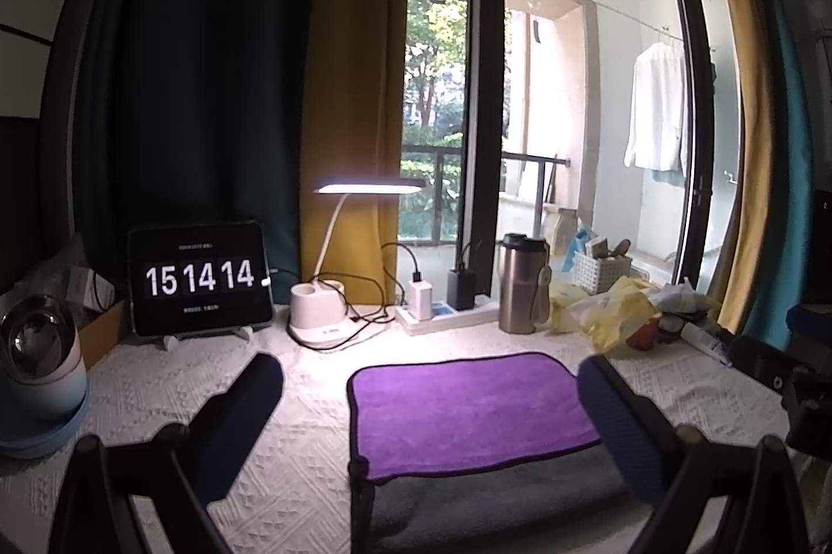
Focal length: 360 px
Between the tablet clock located at (198, 277) and the power strip located at (447, 311), the one lying at greater depth is the power strip.
Measured across, the steel tumbler located at (522, 282) comes to 0.081 m.
The distance from the power strip located at (447, 311) to the lit desk lamp located at (366, 187) is 0.287 m.
Measured in 3D, the distance from the steel tumbler located at (522, 282) to the folded towel located at (470, 417) is 0.259 m.
